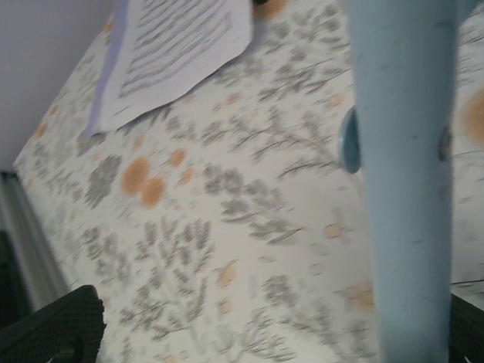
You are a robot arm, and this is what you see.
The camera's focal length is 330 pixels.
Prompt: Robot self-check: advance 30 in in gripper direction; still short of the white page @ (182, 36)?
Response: Nope.

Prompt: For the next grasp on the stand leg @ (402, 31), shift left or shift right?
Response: That's right.

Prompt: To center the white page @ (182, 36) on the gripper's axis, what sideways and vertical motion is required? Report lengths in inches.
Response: Move 3.6 in left and 2.6 in up.

